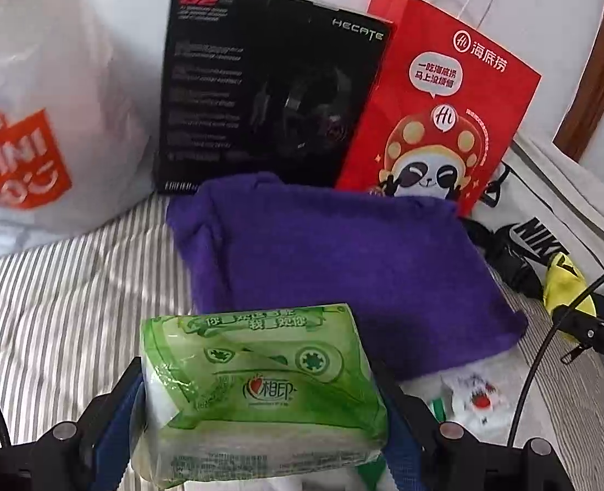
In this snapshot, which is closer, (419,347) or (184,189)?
(419,347)

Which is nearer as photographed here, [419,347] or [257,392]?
[257,392]

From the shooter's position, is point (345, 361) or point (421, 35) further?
point (421, 35)

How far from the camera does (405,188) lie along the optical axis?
418 millimetres

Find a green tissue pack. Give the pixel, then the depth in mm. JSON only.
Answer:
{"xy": [262, 398], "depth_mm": 86}

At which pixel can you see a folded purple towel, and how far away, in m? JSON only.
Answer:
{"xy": [344, 266], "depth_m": 0.350}

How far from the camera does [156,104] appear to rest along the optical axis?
0.323 meters

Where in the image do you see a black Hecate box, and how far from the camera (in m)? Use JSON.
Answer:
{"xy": [262, 85], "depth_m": 0.299}

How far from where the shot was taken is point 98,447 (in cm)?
5.9

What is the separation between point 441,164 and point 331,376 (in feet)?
1.247

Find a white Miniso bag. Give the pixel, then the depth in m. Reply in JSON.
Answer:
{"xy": [10, 112], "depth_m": 0.143}

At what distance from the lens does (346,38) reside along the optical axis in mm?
281

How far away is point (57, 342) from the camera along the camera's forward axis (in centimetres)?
20.7

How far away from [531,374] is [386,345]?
0.214m

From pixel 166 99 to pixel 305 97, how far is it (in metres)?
0.136

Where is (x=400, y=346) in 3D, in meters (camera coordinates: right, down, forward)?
(0.093, 0.091, 0.294)

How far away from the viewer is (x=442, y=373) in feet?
0.949

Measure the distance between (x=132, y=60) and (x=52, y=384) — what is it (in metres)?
0.340

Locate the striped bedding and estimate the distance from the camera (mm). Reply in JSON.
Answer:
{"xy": [53, 310], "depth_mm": 224}

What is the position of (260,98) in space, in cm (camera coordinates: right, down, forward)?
(-3.7, -14.5, 30.8)

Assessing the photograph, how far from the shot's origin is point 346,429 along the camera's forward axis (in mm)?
84

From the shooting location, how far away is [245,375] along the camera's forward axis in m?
0.090
